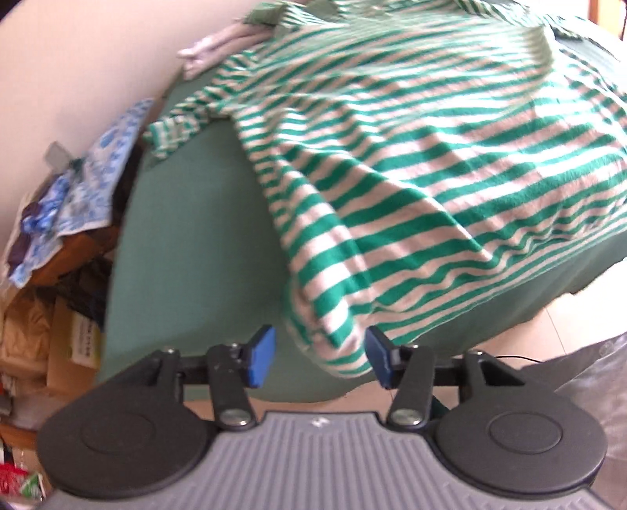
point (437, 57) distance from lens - 0.250 metres
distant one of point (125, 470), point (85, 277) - point (85, 277)
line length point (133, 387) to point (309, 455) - 0.051 metres
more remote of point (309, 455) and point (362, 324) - point (362, 324)
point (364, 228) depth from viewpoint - 0.173 metres
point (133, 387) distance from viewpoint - 0.061 metres
